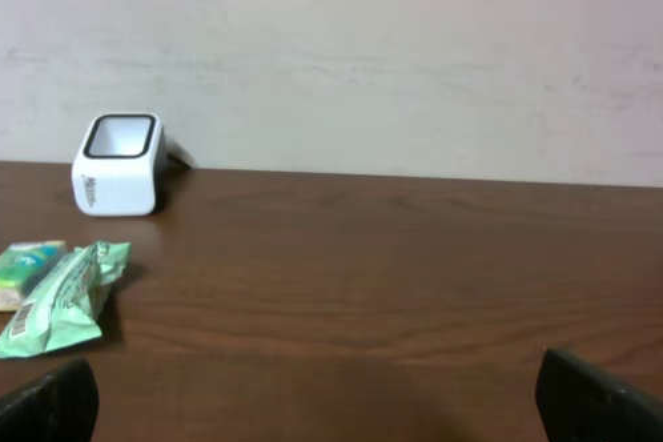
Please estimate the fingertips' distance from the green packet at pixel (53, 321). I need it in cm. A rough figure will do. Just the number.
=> 27
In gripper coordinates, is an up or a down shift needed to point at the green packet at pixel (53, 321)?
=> down
